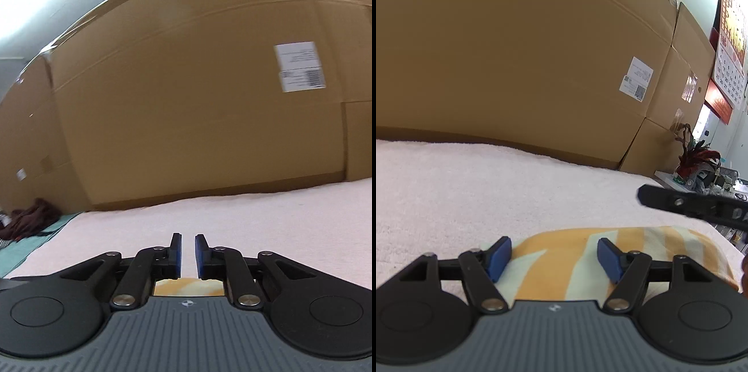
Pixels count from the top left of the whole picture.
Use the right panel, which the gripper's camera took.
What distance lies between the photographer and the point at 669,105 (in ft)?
1.67

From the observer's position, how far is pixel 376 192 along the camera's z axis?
0.553 ft

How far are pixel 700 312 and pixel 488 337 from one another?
6.4 centimetres

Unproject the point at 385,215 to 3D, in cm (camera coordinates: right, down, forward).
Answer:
(-16.7, 2.7, 15.0)

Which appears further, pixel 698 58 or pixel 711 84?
pixel 711 84

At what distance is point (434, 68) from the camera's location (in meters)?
0.27

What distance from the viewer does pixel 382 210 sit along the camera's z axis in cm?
15.3

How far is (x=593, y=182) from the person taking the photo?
39.3cm

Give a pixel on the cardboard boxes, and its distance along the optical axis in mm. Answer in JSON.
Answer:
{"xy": [507, 71], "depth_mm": 321}

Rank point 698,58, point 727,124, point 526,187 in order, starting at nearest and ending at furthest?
point 526,187
point 698,58
point 727,124

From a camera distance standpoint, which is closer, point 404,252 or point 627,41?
point 404,252

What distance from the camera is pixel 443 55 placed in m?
0.26

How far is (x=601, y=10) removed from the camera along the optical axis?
30.6 cm

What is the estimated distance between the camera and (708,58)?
506 mm

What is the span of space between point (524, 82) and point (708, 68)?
641mm

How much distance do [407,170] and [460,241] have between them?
0.474 ft

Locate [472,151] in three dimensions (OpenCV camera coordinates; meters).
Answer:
(-0.145, -0.056, 0.323)

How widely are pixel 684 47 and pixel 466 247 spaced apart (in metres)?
0.66
